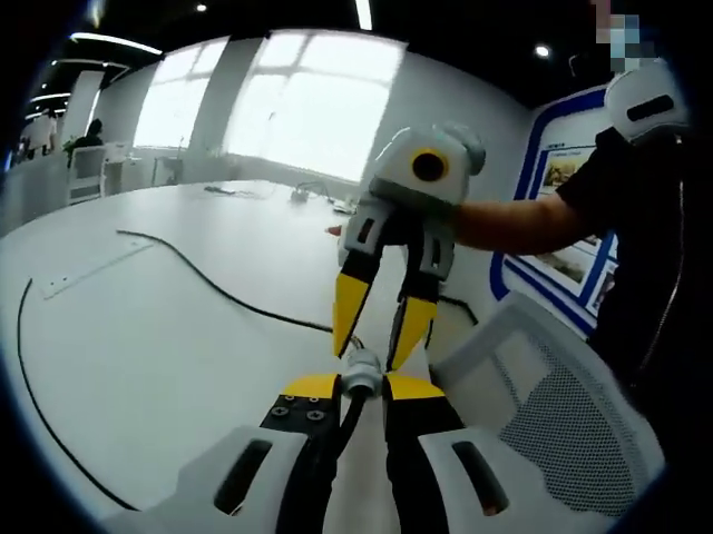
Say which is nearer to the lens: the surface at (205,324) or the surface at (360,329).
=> The surface at (205,324).
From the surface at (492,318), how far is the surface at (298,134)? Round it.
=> 102 in.
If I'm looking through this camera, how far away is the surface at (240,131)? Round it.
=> 88 in.
